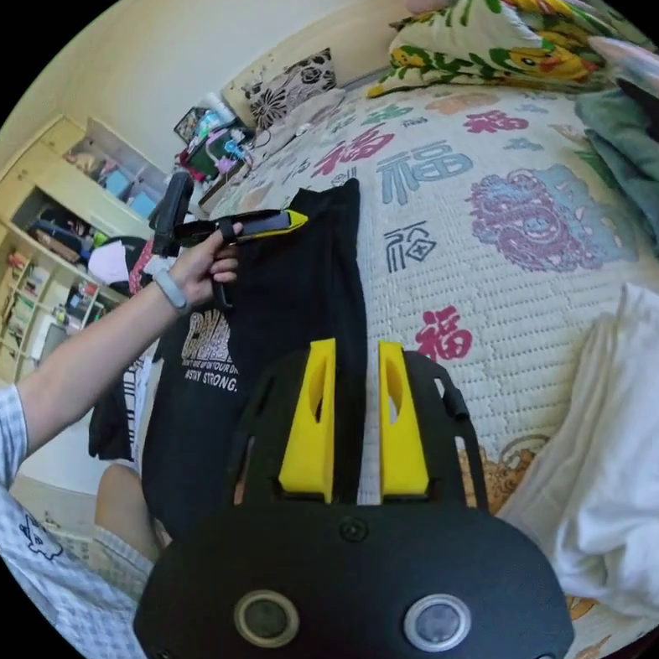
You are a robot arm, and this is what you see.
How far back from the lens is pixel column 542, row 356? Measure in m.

0.112 meters

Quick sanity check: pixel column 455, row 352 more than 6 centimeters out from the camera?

yes

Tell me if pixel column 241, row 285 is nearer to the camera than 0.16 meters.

no

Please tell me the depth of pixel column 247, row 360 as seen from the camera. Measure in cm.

27.6 centimeters

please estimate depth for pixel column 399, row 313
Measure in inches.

7.5 inches

